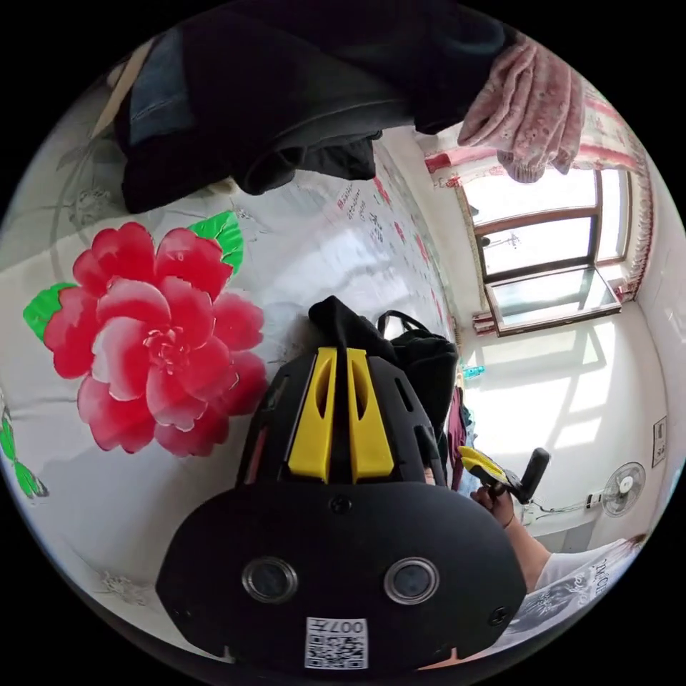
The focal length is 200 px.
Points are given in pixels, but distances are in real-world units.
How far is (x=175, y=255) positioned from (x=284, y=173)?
0.08 m

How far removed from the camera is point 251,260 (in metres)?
0.13

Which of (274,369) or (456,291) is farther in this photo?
(456,291)

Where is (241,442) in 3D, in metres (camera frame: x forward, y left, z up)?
(0.104, 0.063, -0.057)

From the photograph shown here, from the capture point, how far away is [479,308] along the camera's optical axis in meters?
1.72

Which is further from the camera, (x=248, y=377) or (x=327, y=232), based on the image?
(x=327, y=232)

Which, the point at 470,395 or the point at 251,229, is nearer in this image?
the point at 251,229

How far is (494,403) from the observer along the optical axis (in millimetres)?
1464

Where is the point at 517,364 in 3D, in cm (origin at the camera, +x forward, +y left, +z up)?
(146.7, -161.6, -14.4)

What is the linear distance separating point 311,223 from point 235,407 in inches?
8.00

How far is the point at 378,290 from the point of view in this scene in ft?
1.05

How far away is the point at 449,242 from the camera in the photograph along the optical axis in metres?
1.30

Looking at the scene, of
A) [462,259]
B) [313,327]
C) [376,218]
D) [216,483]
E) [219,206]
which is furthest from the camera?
[462,259]

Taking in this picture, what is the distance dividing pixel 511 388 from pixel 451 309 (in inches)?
37.95

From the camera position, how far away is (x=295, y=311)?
16.2 cm

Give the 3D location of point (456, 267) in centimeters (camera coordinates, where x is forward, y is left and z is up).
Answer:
(145.8, -94.4, 68.4)

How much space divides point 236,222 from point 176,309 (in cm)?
8.3

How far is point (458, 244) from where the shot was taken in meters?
1.28

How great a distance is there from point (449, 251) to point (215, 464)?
1.77m

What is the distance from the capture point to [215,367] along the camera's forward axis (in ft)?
0.33

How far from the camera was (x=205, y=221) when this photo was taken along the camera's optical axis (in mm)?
100

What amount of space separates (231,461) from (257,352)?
2.79 inches

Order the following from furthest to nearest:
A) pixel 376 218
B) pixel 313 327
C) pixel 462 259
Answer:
pixel 462 259
pixel 376 218
pixel 313 327
